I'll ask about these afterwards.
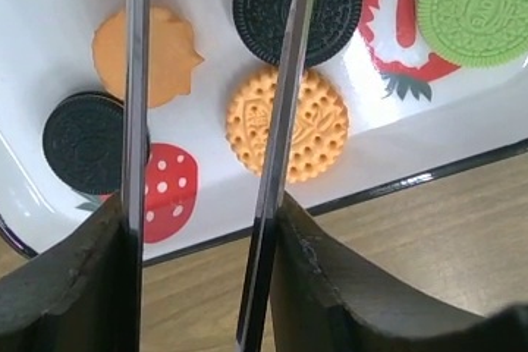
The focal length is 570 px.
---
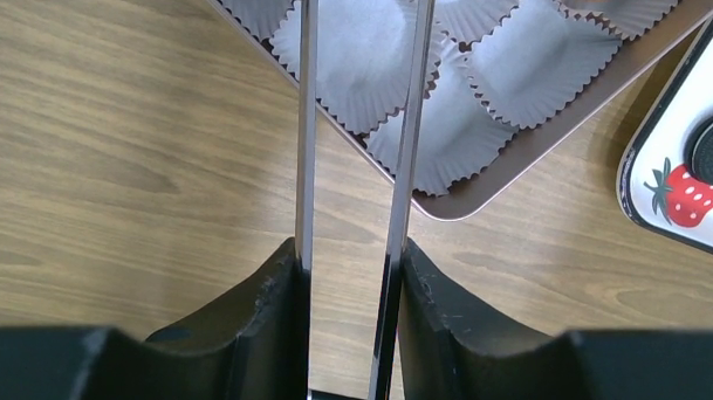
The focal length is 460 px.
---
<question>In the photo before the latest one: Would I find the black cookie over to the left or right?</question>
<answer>left</answer>
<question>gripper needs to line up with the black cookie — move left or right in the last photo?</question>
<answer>right</answer>
